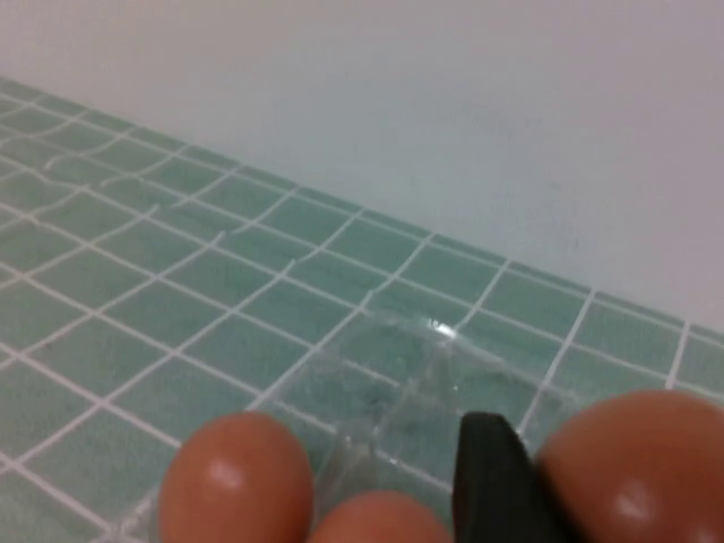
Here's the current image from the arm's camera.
the held egg at (x=640, y=468)–the spot at pixel (x=330, y=91) distance (cm) ... 32
the held egg at (x=640, y=468) camera distance (cm) ... 10
the spot at pixel (x=20, y=16) z-depth (cm) ... 48
the spot at pixel (x=398, y=424) distance to camera (cm) ... 27
the spot at pixel (x=625, y=354) z-depth (cm) ... 33
depth reading for the spot at pixel (x=489, y=525) (cm) ... 8
